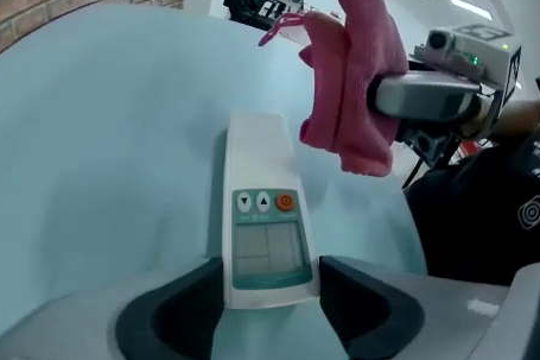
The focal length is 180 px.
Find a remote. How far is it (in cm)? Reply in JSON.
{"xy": [264, 218], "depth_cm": 10.0}
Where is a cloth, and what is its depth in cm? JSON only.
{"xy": [354, 74], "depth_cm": 8.7}
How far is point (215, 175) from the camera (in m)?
0.14
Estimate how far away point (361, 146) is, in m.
0.11
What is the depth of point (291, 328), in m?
0.09
